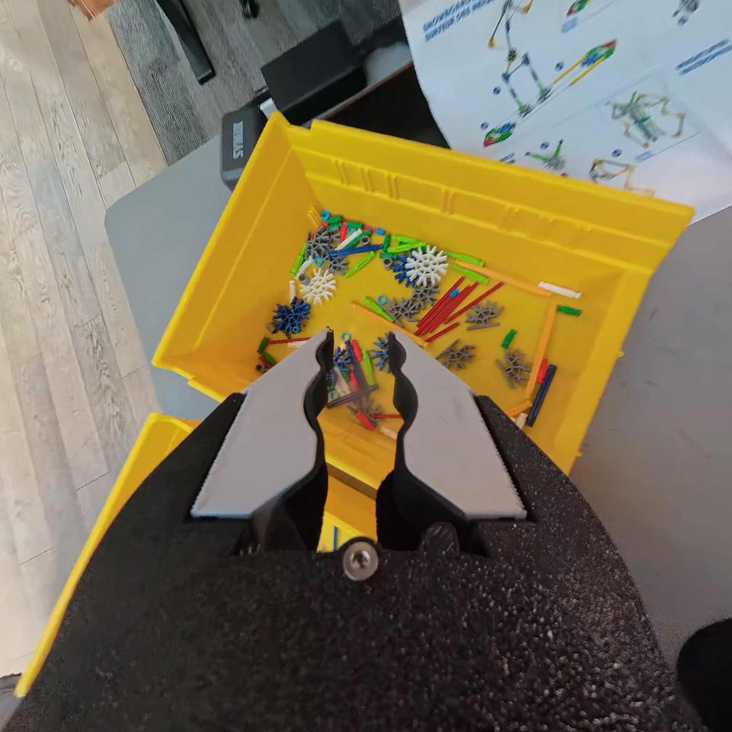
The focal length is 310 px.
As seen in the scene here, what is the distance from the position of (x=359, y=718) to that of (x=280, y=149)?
1.012ft

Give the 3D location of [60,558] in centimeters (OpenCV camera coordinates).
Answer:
(-115.7, 72.9, 116.4)

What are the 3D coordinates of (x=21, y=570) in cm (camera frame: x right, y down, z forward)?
(-133.9, 79.3, 119.3)

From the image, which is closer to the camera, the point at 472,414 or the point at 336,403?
the point at 472,414

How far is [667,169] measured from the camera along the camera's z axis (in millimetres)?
264

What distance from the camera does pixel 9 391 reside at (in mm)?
1315

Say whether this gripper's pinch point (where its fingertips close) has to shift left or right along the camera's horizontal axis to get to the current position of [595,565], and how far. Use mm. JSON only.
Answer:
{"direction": "right", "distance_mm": 41}

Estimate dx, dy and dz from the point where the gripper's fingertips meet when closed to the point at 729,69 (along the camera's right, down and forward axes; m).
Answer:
(0.314, -0.242, 0.113)

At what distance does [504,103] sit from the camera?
296 millimetres

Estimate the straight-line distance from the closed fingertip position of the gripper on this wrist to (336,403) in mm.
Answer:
146

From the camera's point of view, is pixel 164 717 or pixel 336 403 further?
pixel 336 403

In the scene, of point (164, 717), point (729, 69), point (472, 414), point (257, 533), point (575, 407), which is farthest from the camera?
point (729, 69)

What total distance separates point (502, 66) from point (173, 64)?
70.64 inches

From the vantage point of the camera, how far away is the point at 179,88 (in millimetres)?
1335

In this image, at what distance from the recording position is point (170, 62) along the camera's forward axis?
136.9 cm

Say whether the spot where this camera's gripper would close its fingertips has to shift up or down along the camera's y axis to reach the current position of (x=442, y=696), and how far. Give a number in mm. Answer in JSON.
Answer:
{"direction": "down", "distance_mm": 56}

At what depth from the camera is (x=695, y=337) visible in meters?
0.244

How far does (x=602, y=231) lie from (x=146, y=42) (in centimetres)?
219.4

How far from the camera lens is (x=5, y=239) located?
56.65 inches

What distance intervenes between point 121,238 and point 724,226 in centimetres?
61.3

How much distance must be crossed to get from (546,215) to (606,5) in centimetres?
25.3

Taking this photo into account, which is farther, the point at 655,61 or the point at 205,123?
the point at 205,123

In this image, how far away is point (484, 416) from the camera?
0.088 metres

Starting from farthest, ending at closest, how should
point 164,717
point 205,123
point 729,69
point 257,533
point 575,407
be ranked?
point 205,123, point 729,69, point 575,407, point 257,533, point 164,717

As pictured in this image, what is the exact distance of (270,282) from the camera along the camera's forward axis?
0.964 feet

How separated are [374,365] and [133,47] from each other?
2.171 metres

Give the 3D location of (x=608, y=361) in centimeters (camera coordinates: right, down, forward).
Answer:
(16.5, -0.3, 21.0)
